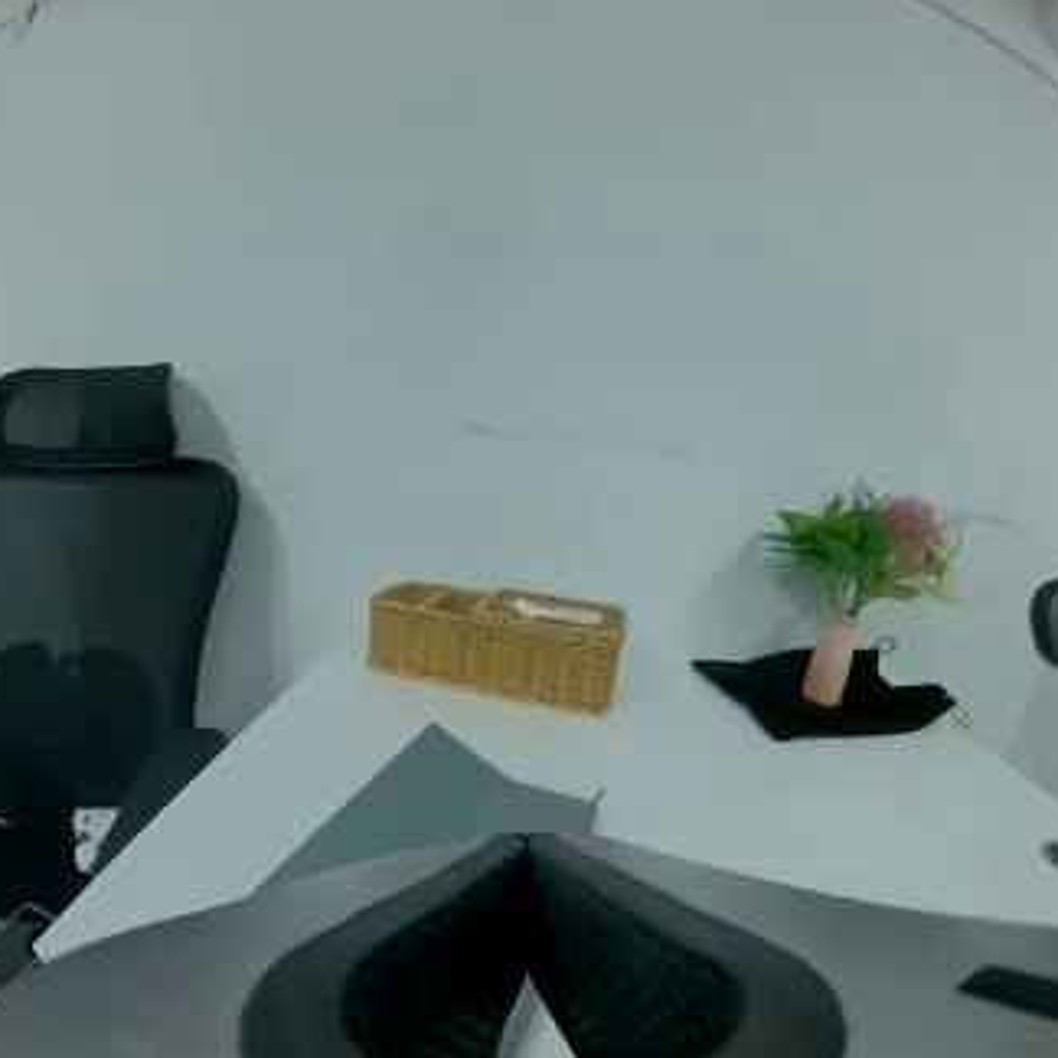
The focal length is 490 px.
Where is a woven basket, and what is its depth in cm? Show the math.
Pixel: (448, 635)
Edges: (370, 618), (615, 663)
Size in the image = √((615 − 370)² + (663 − 618)²) = 249 px
True size ≈ 28.5 cm
Distance = focal length × true size ÷ size in the image = 490 × 28.5 ÷ 249 = 56.1 cm
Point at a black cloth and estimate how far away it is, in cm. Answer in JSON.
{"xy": [769, 687], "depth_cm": 60.6}
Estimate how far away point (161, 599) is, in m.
0.61
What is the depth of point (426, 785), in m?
0.34
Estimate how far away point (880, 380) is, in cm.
61.9
